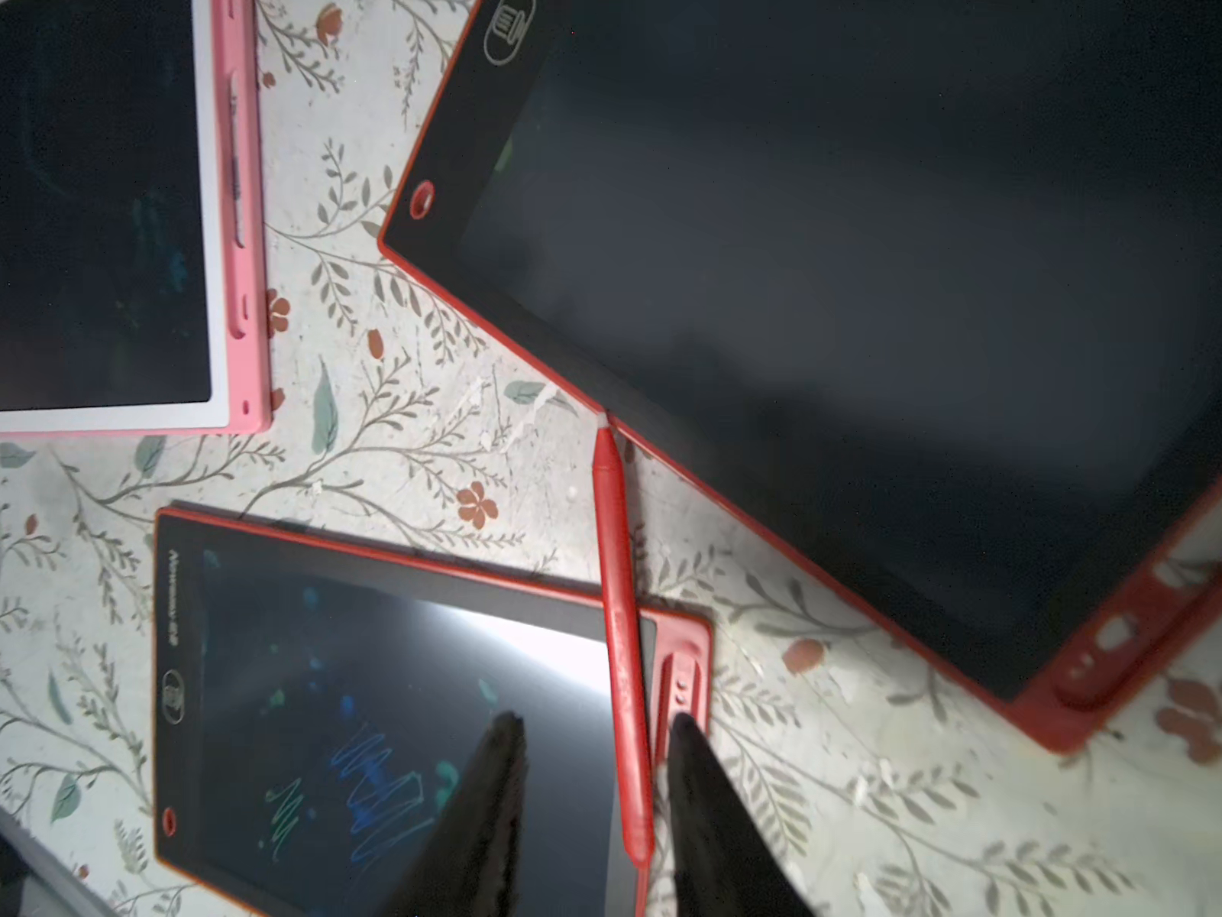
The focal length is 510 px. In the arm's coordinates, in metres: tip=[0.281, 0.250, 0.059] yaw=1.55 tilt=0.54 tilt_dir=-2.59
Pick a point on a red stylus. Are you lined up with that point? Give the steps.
Red stylus: pixel (622, 634)
Where the gripper would land: (656, 645)
Offset right in the picture: about -0.009 m
Offset up in the picture: about 0.003 m
Picture right, in the arm's axes = (cos(yaw), sin(yaw)) = (cos(1.55), sin(1.55)) = (0.021, 1.000)
Picture up, in the arm's axes = (-sin(yaw), cos(yaw)) = (-1.000, 0.021)
Move = offset right * picture right + offset up * picture up = -0.009 * (0.021, 1.000) + 0.003 * (-1.000, 0.021) = (-0.003, -0.009) m
Target = tip + move = (0.281, 0.250) + (-0.003, -0.009) = (0.278, 0.241) m
Length of the move = sqrt((-0.003)^2 + (-0.009)^2) = 0.009 m
Lined up (within 0.02 m)? 0.009 < 0.02, so yes
